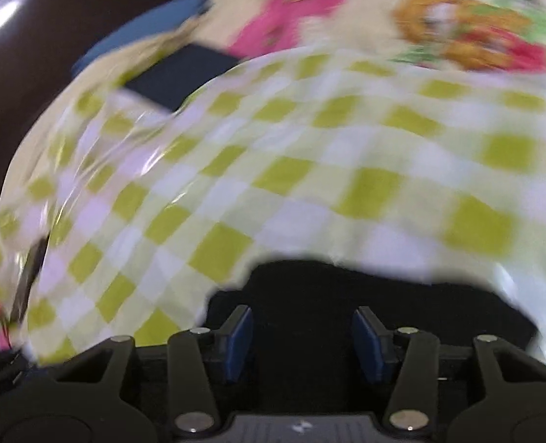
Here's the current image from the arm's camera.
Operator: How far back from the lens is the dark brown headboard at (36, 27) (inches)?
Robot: roughly 28.0 in
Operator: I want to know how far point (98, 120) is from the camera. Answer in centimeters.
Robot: roughly 61.5 cm
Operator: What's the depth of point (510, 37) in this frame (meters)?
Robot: roughly 0.404 m
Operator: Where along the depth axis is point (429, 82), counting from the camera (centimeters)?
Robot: roughly 43.6 cm
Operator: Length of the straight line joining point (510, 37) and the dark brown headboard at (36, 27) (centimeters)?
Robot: roughly 105.5 cm
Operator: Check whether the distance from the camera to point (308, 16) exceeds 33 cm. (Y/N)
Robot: Y
